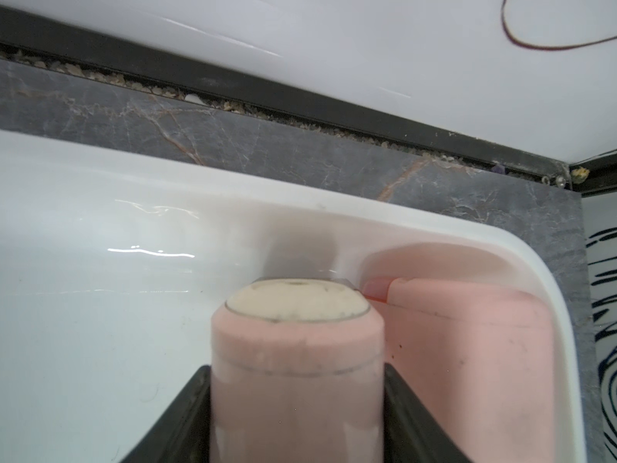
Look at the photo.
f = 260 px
The off-center distance of the white box at (x=373, y=217) from the gripper centerline is 3 cm to the right.
Along the camera's viewing axis, the white box at (x=373, y=217) is 10 cm out.
Your fingertips get to the pink sharpener at (x=296, y=340) if you move the hand 0 cm to the right, 4 cm up and 2 cm back.
For the fingers to point right at the white box at (x=373, y=217), the wrist-cam view says move up.
